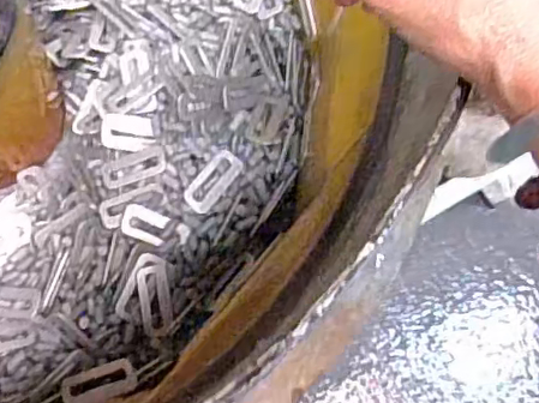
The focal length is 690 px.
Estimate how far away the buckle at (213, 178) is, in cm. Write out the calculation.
Edges: (235, 155), (190, 209)
True span ≈ 6.0 cm
Span in pixels = √((235 - 190)² + (209 - 155)²) = 70 px
Distance = focal length × true span / span in pixels = 690 × 6.0 / 70 = 59.1 cm
